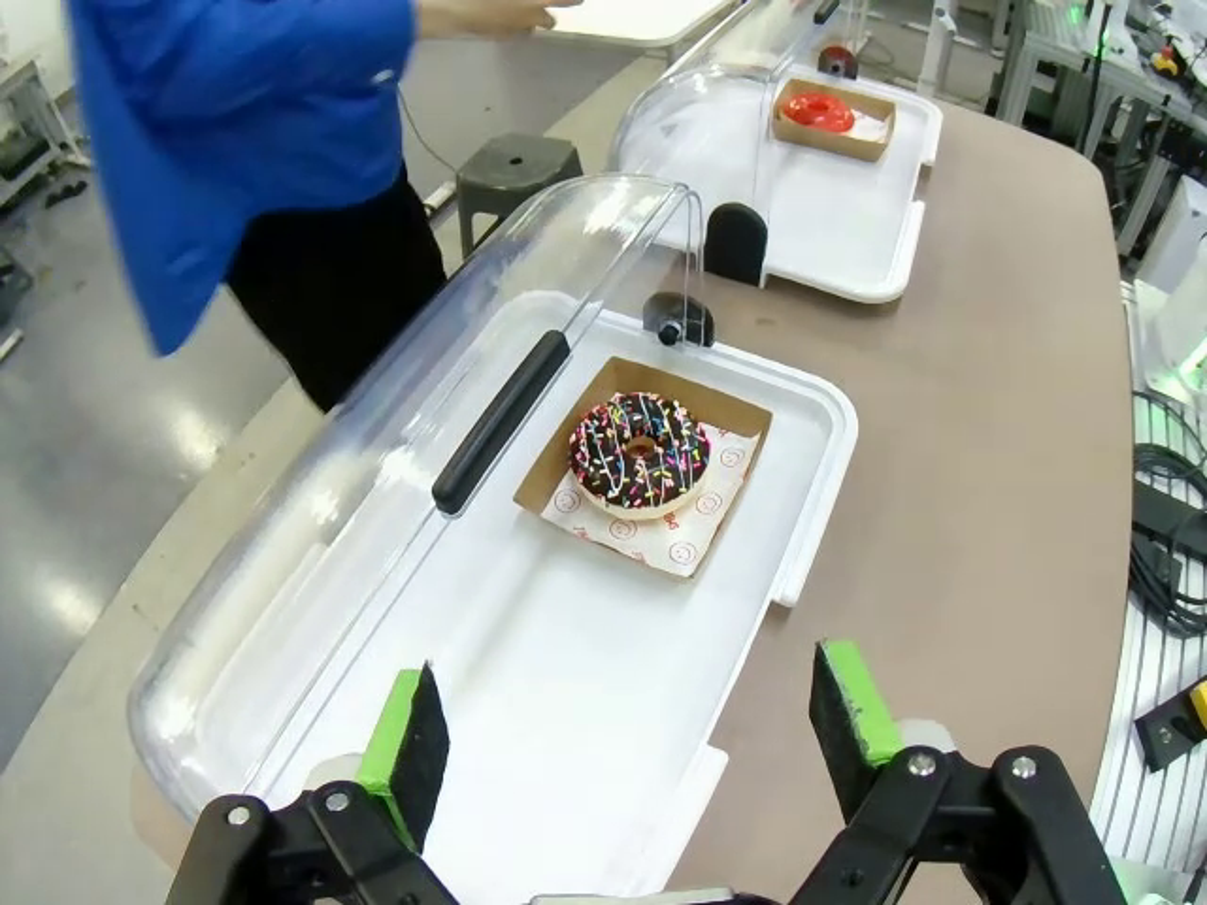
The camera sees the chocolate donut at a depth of 0.45 metres.
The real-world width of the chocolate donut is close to 0.09 metres.
